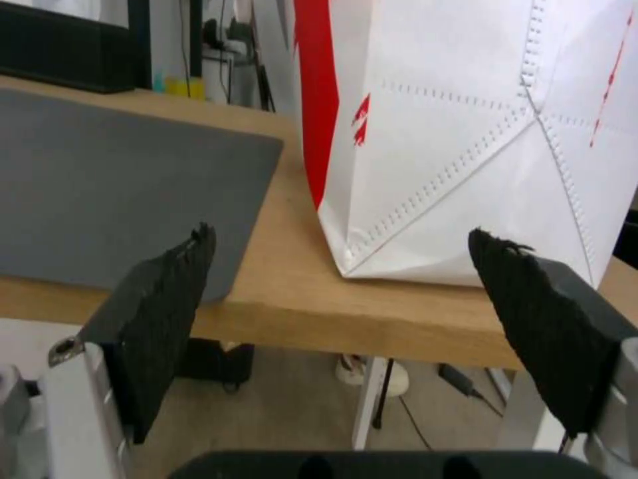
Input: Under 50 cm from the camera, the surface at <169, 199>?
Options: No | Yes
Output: Yes
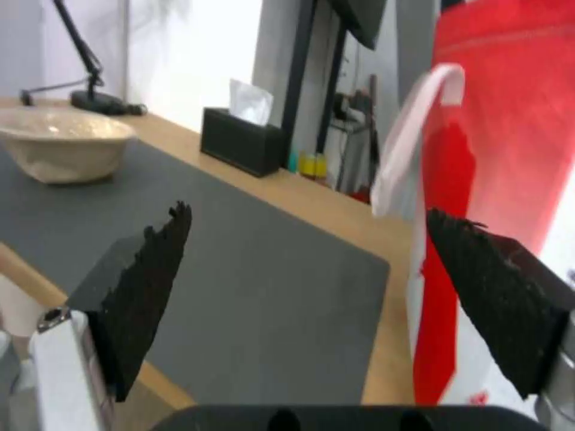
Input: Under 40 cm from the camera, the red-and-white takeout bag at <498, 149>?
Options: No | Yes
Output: Yes
